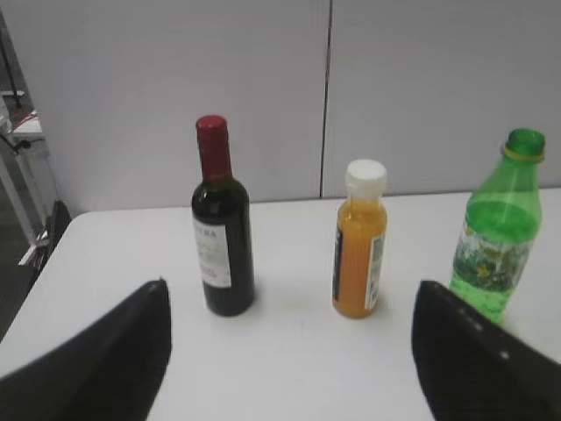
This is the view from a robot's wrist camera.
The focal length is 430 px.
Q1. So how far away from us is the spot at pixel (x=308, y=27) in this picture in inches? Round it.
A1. 21

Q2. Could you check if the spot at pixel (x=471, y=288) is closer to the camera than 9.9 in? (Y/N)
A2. N.

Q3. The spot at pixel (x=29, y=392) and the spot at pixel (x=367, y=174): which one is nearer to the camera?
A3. spot at pixel (x=29, y=392)

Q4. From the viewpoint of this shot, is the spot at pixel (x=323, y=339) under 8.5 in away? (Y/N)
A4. N.

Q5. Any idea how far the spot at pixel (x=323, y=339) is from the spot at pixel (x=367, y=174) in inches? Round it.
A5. 8

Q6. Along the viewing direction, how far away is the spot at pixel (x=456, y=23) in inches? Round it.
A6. 22

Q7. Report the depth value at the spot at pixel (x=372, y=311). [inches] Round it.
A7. 20

